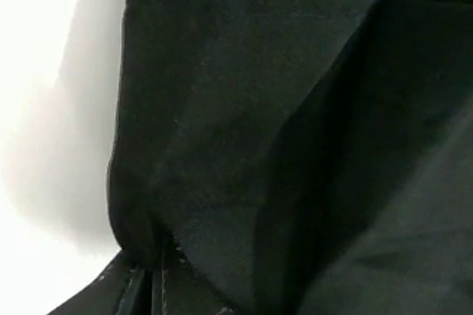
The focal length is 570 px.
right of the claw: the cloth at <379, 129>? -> yes
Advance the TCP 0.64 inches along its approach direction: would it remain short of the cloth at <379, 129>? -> yes
